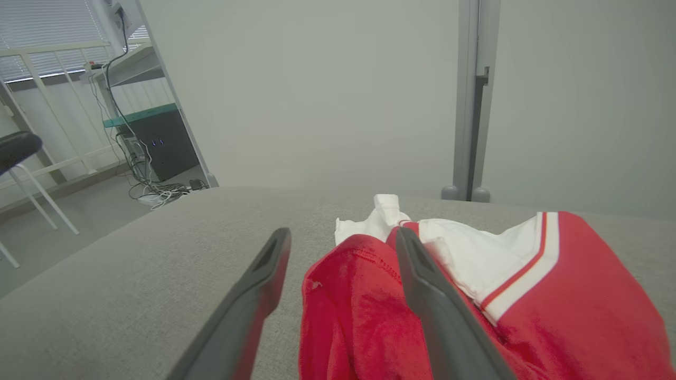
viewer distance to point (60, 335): 24.5 cm.
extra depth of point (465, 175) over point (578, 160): 13.2 cm.
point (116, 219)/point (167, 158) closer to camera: Point (116, 219).
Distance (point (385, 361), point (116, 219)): 187.1 cm.
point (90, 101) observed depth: 217.9 cm.
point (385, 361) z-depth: 13.6 cm.
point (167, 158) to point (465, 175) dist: 211.5 cm.
